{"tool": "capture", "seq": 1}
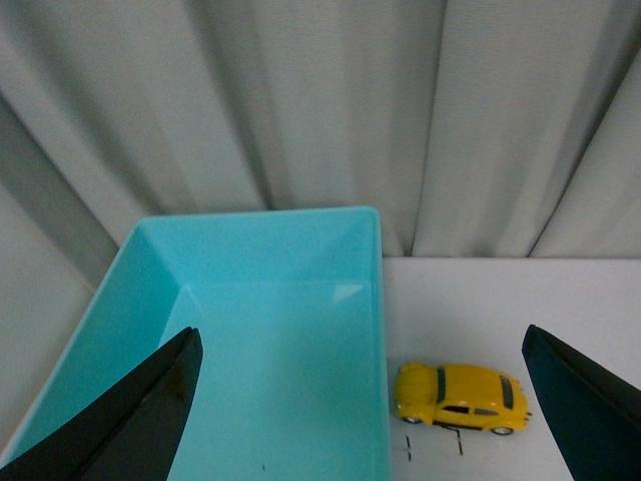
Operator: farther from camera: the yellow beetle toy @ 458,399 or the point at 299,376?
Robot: point at 299,376
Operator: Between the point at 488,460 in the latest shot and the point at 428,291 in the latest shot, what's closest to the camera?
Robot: point at 488,460 in the latest shot
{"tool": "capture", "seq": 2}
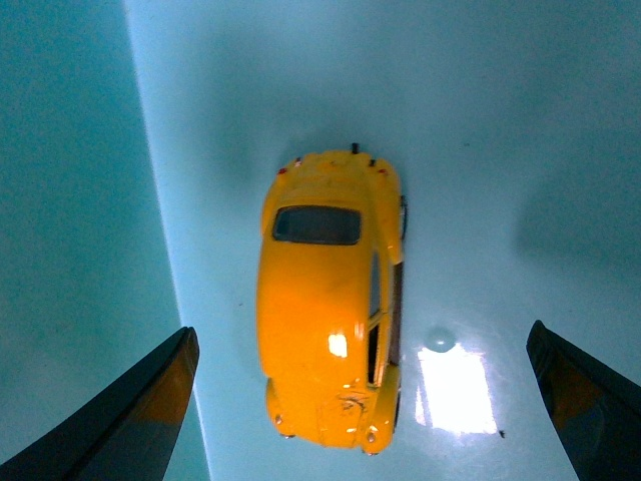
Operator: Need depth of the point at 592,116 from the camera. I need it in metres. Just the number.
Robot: 0.115
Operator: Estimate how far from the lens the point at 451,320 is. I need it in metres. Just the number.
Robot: 0.139
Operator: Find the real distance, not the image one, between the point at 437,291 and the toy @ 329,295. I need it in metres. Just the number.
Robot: 0.051
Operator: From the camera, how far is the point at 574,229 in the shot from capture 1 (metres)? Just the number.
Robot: 0.391
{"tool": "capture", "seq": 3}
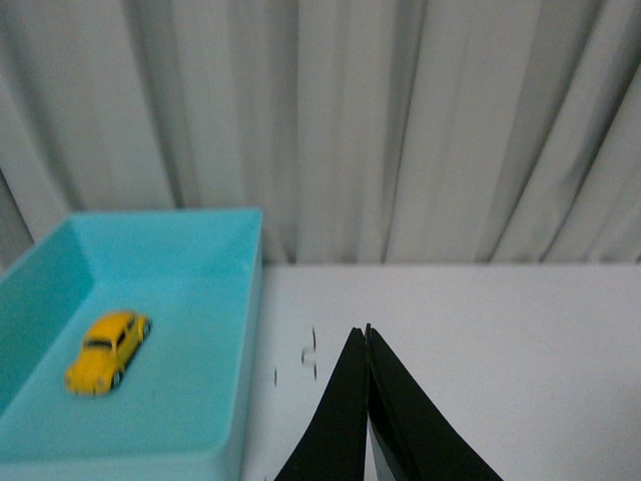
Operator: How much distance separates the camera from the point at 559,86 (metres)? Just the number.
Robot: 0.451
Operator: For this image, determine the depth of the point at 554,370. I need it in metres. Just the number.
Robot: 0.429
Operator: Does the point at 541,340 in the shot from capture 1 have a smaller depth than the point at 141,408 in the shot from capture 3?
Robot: Yes
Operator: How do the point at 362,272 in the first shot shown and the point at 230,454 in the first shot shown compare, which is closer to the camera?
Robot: point at 230,454 in the first shot shown
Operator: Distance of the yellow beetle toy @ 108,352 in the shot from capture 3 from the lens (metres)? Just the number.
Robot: 0.390
